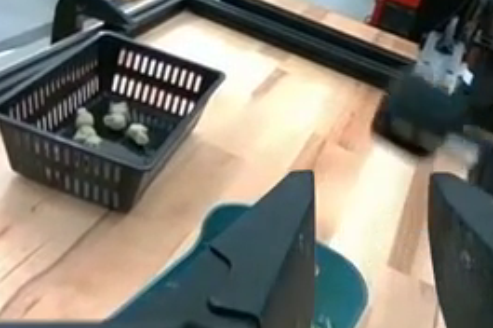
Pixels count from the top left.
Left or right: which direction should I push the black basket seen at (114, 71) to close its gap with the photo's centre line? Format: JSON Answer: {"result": "right"}
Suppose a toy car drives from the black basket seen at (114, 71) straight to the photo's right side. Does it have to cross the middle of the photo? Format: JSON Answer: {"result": "yes"}
